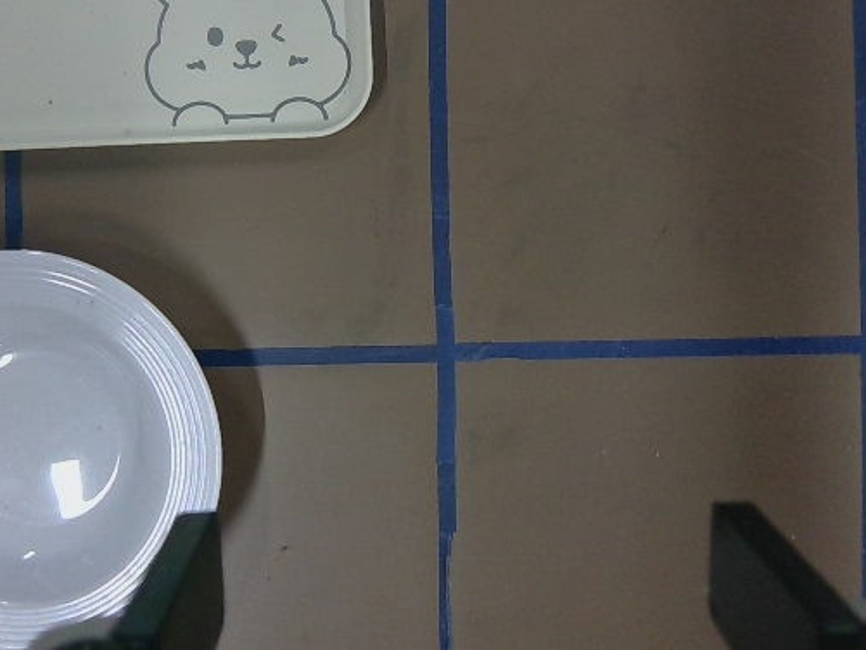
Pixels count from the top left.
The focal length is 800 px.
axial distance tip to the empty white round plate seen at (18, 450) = 28.4 cm
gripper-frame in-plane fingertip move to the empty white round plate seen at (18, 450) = 22.9 cm to the left; 9.6 cm down
